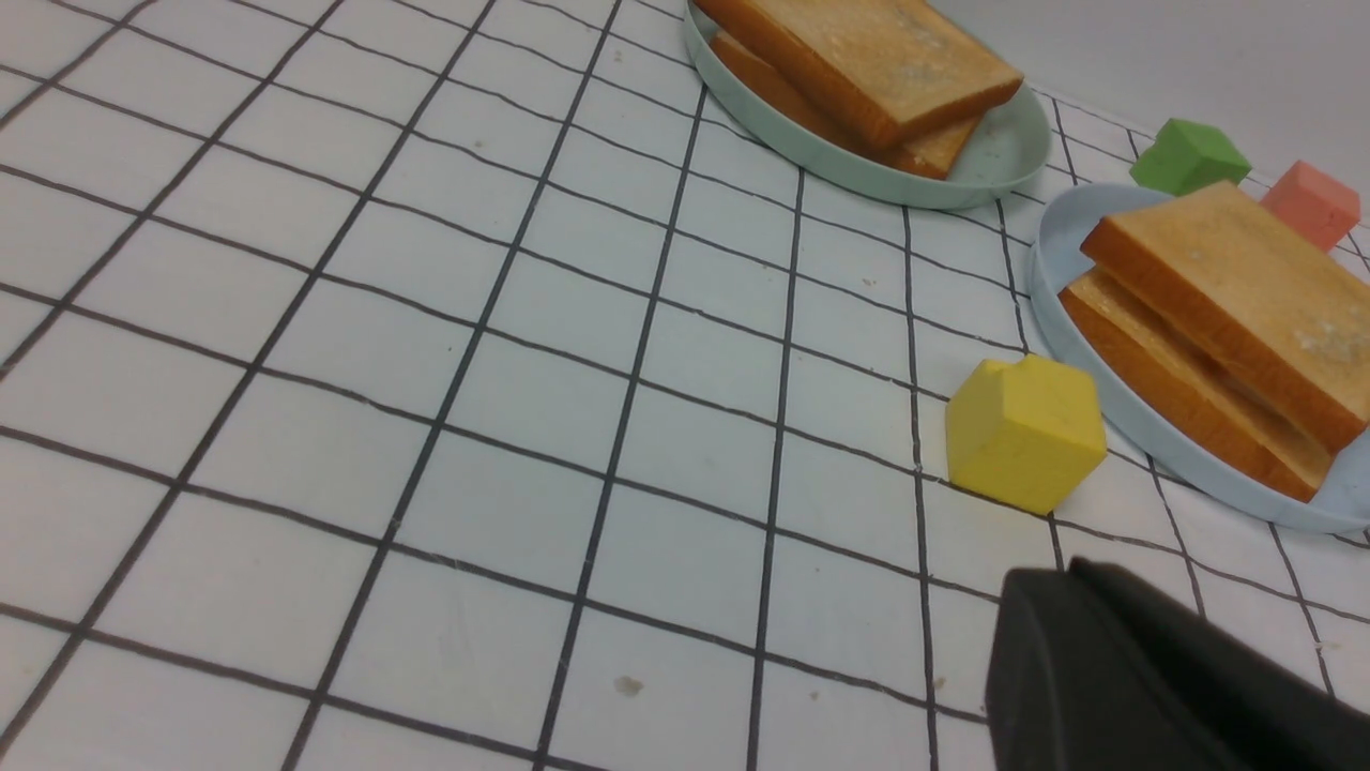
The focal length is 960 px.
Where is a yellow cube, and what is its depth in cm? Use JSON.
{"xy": [1023, 434], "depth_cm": 28.7}
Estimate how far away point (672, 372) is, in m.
0.297
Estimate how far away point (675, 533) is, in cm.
25.6
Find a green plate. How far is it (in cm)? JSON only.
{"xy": [1006, 149], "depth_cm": 47.2}
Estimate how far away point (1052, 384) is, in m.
0.301
